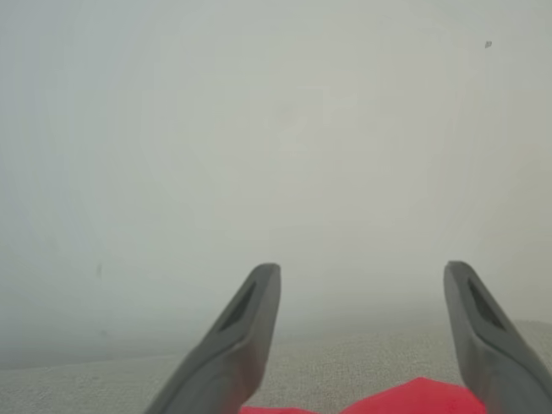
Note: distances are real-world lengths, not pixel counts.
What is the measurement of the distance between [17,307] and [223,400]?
0.460 metres

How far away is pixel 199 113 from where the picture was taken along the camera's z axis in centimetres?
36.1

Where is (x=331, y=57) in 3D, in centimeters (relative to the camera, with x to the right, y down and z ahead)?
(4.5, -12.0, 33.5)

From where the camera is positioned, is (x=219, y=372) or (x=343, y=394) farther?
(x=343, y=394)

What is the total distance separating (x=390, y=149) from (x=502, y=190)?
0.456 feet

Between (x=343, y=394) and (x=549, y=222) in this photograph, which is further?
(x=549, y=222)

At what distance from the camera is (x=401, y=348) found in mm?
294

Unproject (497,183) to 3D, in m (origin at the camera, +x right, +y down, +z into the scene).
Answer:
(0.229, -0.026, 0.399)

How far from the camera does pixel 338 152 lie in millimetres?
380

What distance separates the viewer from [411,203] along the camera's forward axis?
1.373 ft

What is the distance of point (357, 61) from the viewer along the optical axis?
337mm

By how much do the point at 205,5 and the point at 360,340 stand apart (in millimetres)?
267

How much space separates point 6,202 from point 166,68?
18.3cm

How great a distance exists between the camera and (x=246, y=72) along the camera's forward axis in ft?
1.127

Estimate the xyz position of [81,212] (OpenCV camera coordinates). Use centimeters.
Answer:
(-16.4, 0.5, 40.7)

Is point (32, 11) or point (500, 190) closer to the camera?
point (32, 11)

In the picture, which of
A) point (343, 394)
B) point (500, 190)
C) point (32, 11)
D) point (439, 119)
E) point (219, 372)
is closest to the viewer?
point (219, 372)

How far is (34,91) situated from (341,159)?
0.239m

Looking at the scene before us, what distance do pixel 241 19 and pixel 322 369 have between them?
257 millimetres

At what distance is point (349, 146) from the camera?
0.377 meters

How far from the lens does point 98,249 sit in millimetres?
427

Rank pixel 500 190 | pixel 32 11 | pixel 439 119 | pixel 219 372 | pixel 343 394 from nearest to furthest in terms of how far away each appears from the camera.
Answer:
pixel 219 372 → pixel 343 394 → pixel 32 11 → pixel 439 119 → pixel 500 190

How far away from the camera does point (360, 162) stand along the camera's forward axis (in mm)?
387
